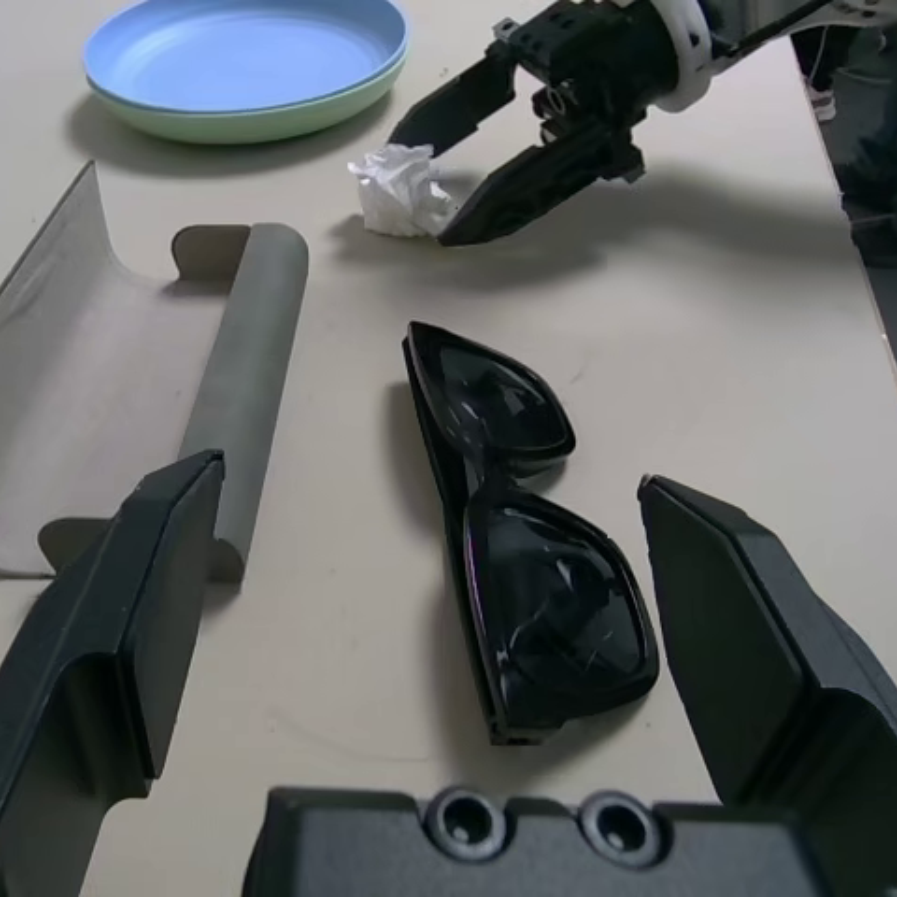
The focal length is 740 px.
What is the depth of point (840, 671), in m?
0.079
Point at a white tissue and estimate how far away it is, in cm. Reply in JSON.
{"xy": [402, 204], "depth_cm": 32.8}
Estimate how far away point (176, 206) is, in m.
0.371
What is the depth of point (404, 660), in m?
0.196
